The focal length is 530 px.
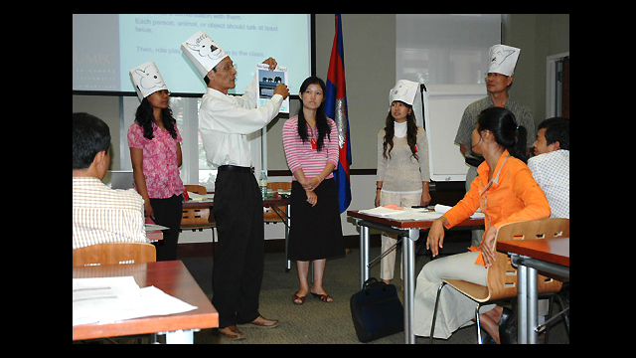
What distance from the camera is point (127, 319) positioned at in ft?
3.15

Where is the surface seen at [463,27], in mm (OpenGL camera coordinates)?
(1860, 1936, -6742)

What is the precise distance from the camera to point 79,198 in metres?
1.53

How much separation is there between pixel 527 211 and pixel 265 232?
413cm

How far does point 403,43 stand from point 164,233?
4446mm

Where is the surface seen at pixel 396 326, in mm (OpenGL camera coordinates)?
(429, -811, -2900)

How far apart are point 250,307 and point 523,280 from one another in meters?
1.70

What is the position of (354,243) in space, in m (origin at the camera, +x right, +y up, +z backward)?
(0.43, -0.76, -6.24)

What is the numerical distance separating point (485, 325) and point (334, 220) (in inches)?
55.5

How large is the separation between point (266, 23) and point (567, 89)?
3788mm

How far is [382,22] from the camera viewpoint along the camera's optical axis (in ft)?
20.8

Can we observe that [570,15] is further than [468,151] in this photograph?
No

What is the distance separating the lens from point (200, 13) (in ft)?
17.6

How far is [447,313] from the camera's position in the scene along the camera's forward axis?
8.20ft

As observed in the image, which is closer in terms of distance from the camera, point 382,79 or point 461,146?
point 461,146

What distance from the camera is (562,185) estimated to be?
2354mm

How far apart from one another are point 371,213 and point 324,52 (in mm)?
3493

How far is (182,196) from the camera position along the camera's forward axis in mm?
3404

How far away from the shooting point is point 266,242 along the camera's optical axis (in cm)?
596

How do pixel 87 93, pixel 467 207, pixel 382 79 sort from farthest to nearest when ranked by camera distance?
1. pixel 382 79
2. pixel 87 93
3. pixel 467 207

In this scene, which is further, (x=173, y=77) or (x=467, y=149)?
(x=173, y=77)

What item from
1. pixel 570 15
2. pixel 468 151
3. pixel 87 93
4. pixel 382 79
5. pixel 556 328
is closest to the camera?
pixel 570 15

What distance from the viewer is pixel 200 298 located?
1.13 meters
